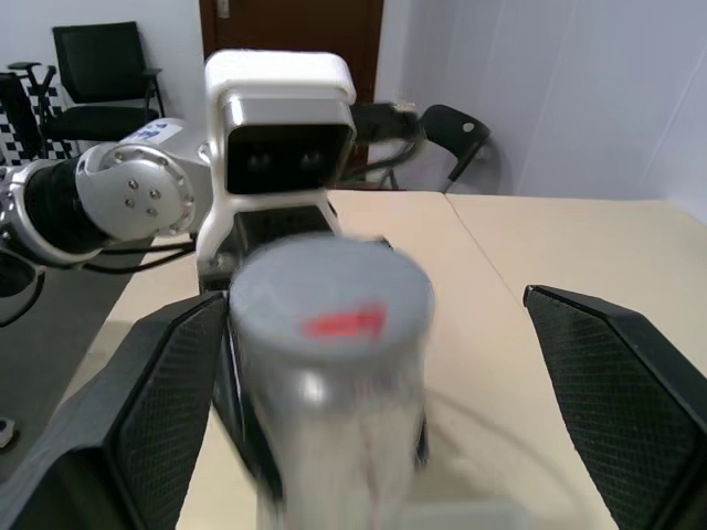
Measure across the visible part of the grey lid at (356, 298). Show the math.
Physical size: about 4.5 cm
Opposite edges: (231, 298), (432, 298)
Size in the image = 432 - 231 = 201 px
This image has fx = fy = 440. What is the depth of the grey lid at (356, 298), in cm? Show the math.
Distance = focal length * physical size / size in the image = 440 * 4.5 / 201 = 9.9 cm
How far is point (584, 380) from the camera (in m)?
0.079
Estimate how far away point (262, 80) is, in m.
0.125
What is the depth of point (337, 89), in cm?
13.4
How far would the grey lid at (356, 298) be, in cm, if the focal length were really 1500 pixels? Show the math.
Distance = focal length * physical size / size in the image = 1500 * 4.5 / 201 = 33.6 cm
